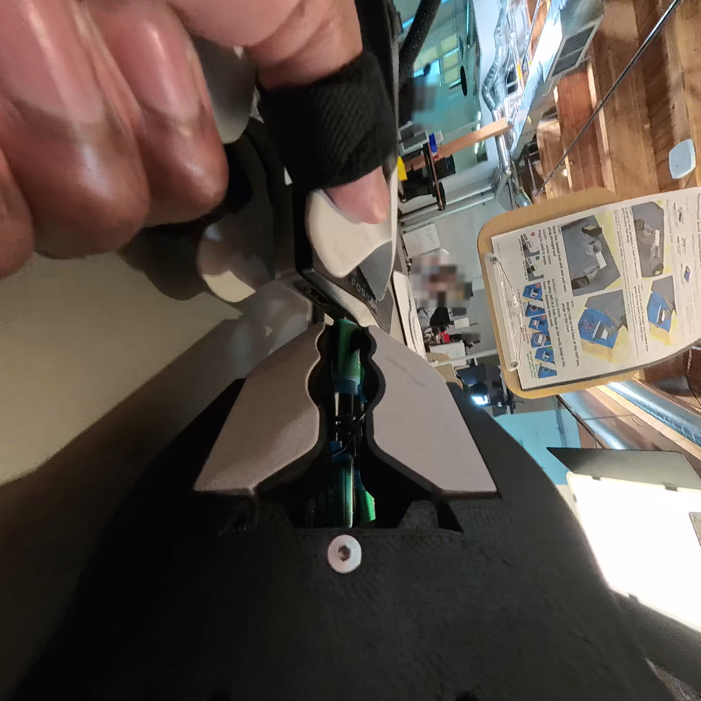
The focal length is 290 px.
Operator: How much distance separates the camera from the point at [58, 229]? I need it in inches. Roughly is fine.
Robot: Along the camera's viewing axis, the point at [58, 229] is 2 in out.
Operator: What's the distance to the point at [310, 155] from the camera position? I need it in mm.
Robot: From where the picture was taken, the point at [310, 155] is about 70 mm away.
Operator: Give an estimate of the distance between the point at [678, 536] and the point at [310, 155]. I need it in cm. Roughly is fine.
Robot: The point at [678, 536] and the point at [310, 155] sit about 72 cm from each other.
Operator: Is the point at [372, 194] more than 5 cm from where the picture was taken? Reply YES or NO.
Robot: YES
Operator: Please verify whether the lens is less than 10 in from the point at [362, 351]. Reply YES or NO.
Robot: YES
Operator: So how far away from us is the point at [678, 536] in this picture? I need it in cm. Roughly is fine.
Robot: Relative to the camera, the point at [678, 536] sits at a depth of 45 cm.
